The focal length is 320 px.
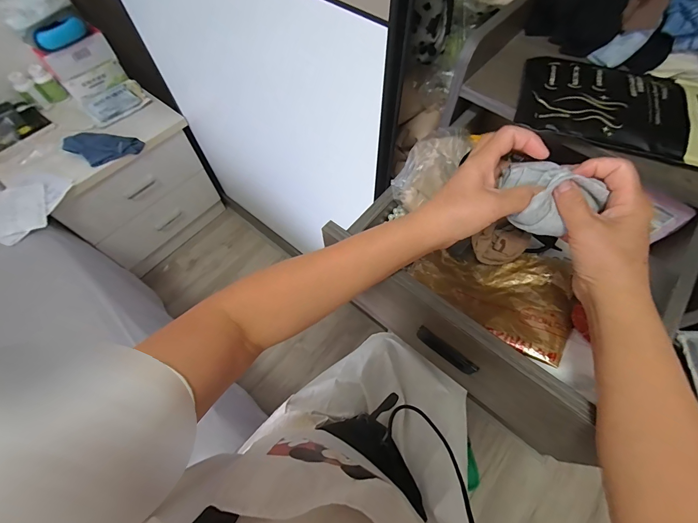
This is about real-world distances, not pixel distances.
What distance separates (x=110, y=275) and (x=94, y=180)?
38.1 cm

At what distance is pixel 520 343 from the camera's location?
13.40 inches

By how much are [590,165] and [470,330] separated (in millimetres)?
179

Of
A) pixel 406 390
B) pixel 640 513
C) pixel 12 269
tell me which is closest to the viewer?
pixel 640 513

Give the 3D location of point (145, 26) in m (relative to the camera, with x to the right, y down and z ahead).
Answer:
(-0.515, -0.598, 0.827)

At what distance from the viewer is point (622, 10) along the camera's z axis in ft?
1.378

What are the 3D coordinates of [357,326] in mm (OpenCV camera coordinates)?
(36, 258, 1265)

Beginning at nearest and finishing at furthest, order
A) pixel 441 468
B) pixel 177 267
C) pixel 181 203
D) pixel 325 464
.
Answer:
pixel 325 464 < pixel 441 468 < pixel 181 203 < pixel 177 267

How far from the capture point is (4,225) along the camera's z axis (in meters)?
0.789

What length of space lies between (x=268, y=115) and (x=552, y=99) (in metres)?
1.119

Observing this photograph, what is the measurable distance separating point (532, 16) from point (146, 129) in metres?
1.121

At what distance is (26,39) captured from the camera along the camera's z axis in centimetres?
89.3

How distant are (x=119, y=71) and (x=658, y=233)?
143.0 centimetres

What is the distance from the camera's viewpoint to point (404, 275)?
1.092 feet

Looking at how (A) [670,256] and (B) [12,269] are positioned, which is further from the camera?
(B) [12,269]

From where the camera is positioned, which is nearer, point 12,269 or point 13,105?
point 12,269

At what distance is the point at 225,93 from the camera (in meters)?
1.124

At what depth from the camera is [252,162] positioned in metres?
1.358

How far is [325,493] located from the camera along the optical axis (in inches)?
10.26

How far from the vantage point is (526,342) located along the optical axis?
13.34 inches

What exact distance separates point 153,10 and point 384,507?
1.147 meters

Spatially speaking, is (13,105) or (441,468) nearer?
(441,468)

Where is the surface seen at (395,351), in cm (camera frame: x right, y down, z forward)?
(9.7, 18.5, 65.3)
